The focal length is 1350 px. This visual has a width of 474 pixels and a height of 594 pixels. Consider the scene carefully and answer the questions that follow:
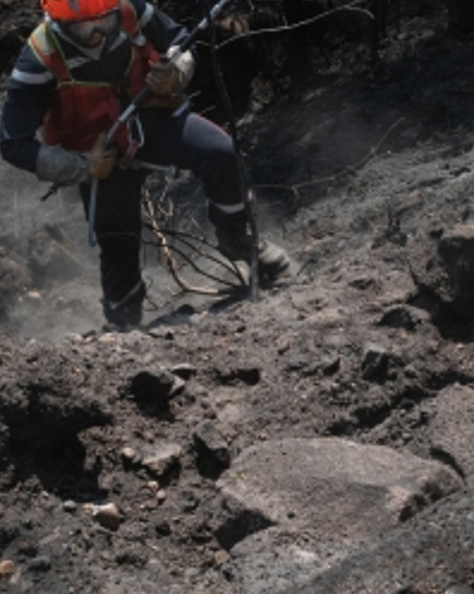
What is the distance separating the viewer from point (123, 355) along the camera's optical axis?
6.27 m

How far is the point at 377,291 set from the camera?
6.72 m

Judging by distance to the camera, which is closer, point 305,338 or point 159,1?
point 305,338

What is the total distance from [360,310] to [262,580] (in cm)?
221

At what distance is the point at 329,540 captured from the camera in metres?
4.80

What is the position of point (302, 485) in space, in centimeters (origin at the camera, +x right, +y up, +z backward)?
(25, -72, -512)

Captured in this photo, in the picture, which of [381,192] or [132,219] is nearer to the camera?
[132,219]

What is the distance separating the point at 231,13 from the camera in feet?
43.3

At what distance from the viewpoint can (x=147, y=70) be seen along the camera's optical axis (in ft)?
26.5

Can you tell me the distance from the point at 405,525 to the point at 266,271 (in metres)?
4.10

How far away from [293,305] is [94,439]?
1.46m

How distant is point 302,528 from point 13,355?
66.2 inches

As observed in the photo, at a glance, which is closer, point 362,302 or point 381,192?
point 362,302

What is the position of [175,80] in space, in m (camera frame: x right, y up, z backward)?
(-0.36, 1.28, -7.94)

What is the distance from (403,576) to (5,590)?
1698 mm

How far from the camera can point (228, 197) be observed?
27.9 ft

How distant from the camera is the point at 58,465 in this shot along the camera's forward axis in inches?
224

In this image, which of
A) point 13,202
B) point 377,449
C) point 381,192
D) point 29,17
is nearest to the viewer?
point 377,449

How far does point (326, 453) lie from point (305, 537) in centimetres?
52

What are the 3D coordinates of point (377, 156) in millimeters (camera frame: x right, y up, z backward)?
(1173, 1172, -11240)

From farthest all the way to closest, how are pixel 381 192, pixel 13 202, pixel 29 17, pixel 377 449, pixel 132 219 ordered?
pixel 29 17, pixel 13 202, pixel 381 192, pixel 132 219, pixel 377 449

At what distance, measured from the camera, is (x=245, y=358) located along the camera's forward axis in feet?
20.6

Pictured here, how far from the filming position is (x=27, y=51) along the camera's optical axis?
773cm
